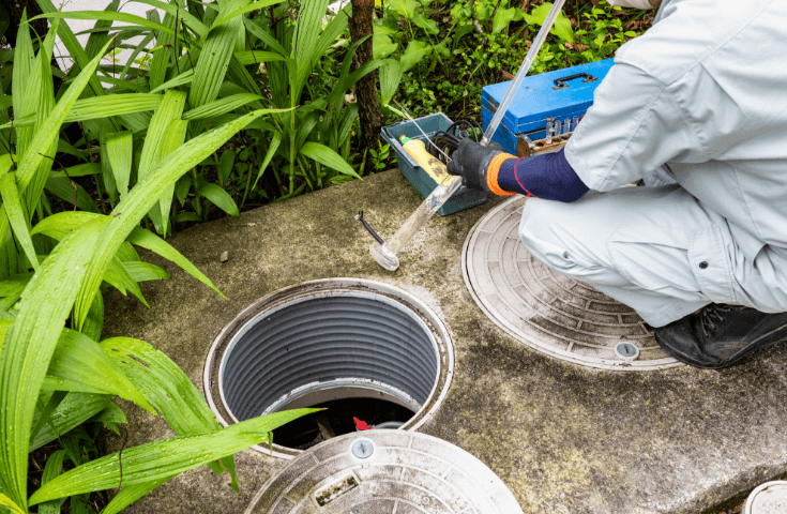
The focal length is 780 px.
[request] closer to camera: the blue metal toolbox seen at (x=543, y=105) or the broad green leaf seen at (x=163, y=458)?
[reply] broad green leaf
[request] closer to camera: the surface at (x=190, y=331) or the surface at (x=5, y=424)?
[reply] surface at (x=5, y=424)
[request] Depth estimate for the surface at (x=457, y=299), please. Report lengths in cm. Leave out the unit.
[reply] 178
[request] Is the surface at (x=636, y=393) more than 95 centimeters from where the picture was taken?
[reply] Yes.
